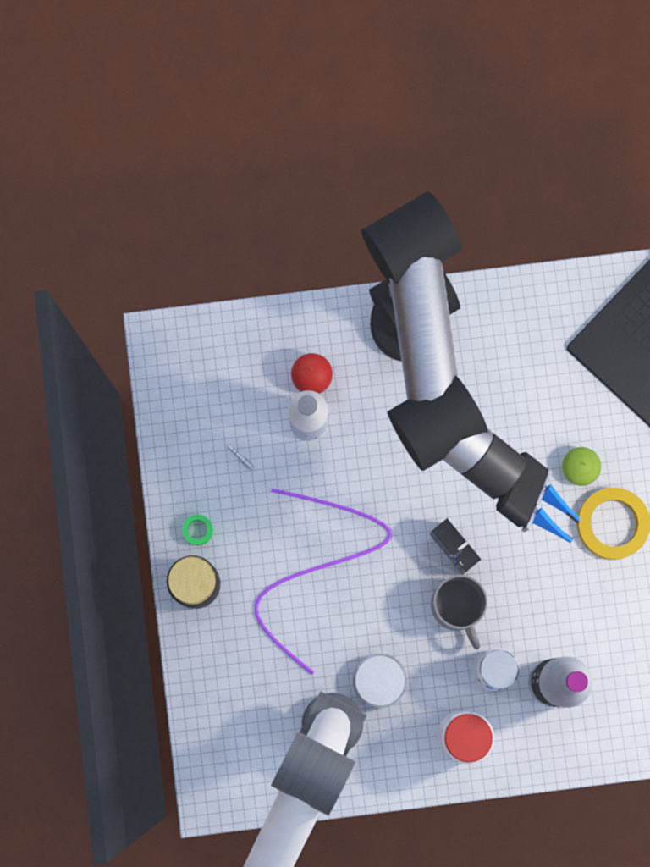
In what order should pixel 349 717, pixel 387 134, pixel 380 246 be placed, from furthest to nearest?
1. pixel 387 134
2. pixel 349 717
3. pixel 380 246

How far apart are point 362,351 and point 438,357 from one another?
0.48m

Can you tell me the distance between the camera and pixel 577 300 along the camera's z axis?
2968 mm

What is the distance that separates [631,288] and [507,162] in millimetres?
950

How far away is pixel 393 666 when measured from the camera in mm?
2850

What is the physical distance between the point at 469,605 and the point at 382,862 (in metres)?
0.95

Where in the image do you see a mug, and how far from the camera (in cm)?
[459, 605], 289.4 cm

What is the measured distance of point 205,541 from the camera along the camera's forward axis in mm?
2894

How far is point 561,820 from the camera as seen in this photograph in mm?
3645

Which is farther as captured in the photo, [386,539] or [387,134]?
[387,134]

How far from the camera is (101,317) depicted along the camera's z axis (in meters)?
3.79

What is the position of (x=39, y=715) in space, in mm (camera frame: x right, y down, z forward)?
(-581, 573, 3676)

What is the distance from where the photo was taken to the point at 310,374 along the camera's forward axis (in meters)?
2.89

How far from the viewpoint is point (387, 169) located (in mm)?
3837

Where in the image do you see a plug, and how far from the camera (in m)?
(242,459), 2.920 m

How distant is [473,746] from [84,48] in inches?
74.33

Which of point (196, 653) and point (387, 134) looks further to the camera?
point (387, 134)

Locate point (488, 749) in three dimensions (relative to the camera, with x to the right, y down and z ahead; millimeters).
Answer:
(246, 476, 2718)

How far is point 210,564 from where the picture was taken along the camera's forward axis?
2.83 meters
